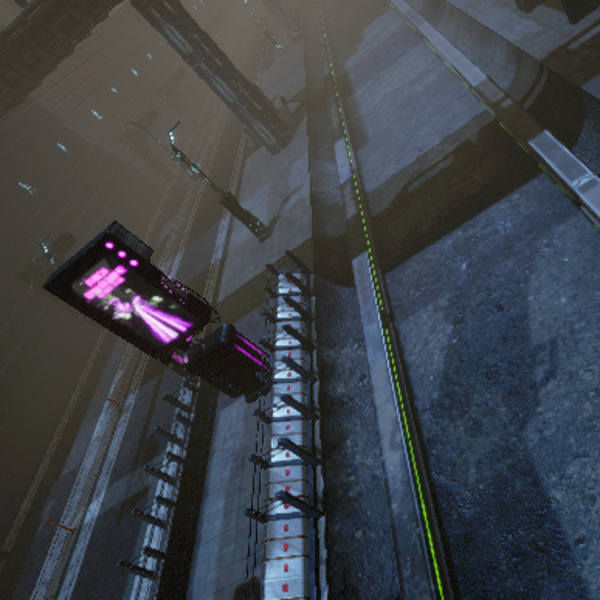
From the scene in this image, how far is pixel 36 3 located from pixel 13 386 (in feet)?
56.2

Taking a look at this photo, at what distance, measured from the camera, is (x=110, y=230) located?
37.5 ft

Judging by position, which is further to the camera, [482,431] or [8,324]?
[8,324]

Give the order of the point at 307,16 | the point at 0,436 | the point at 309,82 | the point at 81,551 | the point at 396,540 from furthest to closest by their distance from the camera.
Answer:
1. the point at 307,16
2. the point at 309,82
3. the point at 0,436
4. the point at 81,551
5. the point at 396,540

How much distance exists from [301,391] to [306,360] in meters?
1.16

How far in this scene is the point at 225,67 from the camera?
87.3 feet

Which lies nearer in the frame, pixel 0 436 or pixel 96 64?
pixel 0 436

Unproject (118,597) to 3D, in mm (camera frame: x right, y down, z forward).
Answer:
(-4379, 7400, 13726)

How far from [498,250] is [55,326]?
22651mm

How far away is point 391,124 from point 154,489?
58.8 feet

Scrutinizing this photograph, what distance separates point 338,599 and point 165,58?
198ft

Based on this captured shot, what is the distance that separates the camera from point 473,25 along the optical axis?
21700mm

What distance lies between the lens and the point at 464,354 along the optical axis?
11785 millimetres

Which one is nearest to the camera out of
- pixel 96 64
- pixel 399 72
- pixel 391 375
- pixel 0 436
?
pixel 391 375

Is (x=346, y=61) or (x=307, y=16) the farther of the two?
(x=307, y=16)

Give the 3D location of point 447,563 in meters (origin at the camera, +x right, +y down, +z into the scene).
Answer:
(2.75, 4.81, 9.08)

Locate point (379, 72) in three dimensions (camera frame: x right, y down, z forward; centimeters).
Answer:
(489, -1387, 2894)

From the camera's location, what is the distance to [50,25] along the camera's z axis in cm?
2395

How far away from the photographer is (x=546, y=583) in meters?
7.86

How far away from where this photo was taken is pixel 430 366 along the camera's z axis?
1234cm

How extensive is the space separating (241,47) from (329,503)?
7456 cm

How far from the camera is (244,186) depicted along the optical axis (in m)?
28.5

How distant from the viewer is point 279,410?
12636 millimetres
